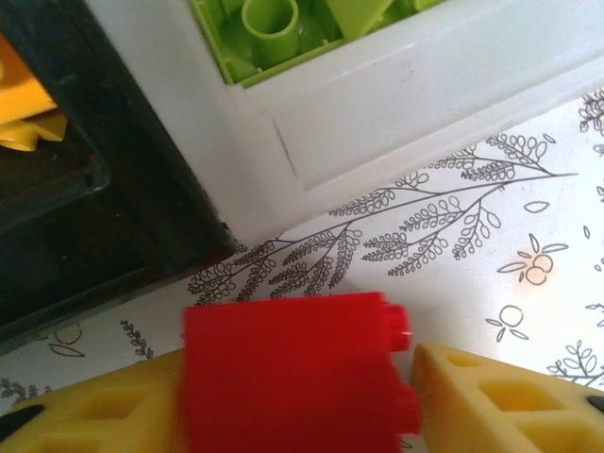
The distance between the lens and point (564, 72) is 7.1 cm.
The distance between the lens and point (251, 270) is 10.1 cm.
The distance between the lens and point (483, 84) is 6.9 cm.
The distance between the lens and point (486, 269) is 9.8 cm.
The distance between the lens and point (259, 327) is 7.1 cm.
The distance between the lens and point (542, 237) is 9.9 cm.
